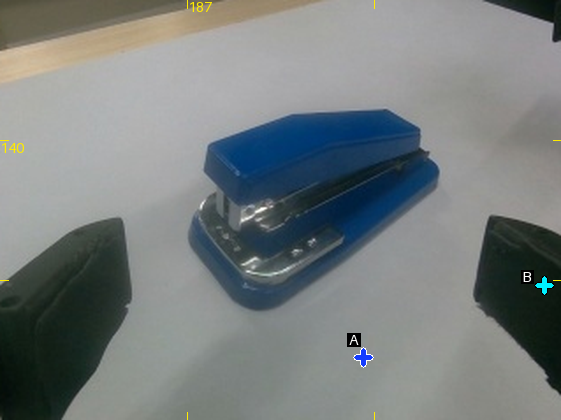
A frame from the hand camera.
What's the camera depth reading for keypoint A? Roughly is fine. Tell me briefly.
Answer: From where the picture was taken, keypoint A is about 14 centimeters away.
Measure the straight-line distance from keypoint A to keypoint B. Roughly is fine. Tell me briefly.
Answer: The straight-line distance between keypoint A and keypoint B is 8 centimeters.
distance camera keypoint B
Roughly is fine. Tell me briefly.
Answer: In this image, the depth of keypoint B is roughly 8 centimeters.
